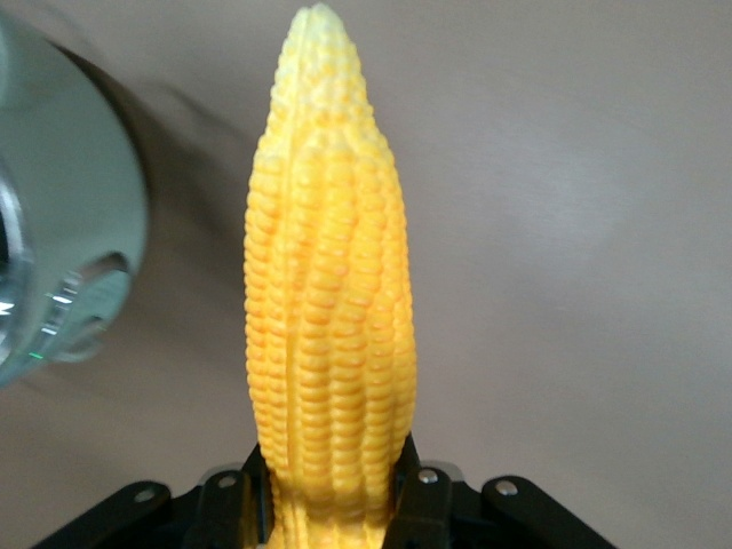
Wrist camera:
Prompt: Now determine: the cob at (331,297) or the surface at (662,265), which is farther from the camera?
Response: The surface at (662,265)

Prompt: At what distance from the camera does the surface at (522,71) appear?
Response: ~0.302 m

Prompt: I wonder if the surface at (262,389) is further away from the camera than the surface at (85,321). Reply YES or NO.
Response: NO

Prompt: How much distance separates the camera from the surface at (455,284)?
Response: ~0.357 m

